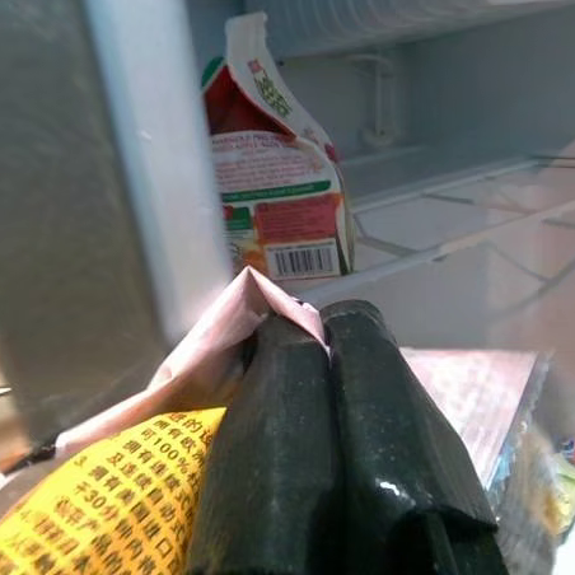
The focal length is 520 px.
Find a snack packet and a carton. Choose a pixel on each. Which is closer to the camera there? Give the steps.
Snack packet: pixel (96, 498), depth ≈ 6.2 cm
Carton: pixel (274, 176), depth ≈ 17.6 cm
Comparison: 6.2 < 17.6
Closer to the camera: snack packet
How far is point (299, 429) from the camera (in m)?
0.062
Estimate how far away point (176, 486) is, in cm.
6.6
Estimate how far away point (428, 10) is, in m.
0.221
